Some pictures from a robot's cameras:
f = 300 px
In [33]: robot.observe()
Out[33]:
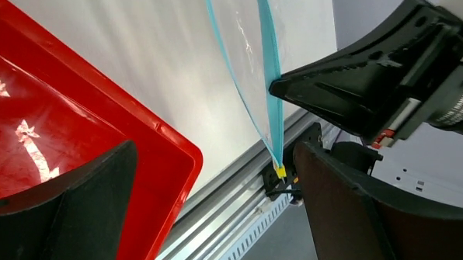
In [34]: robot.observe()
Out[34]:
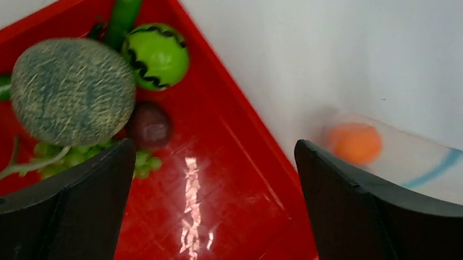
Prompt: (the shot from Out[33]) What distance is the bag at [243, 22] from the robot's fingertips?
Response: 33.9 cm

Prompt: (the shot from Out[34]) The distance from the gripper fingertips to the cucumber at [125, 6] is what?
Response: 26.3 cm

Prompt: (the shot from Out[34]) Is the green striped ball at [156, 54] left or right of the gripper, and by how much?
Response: left: 7.1 cm

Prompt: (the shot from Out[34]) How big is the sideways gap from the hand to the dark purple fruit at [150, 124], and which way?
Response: left: 8.3 cm

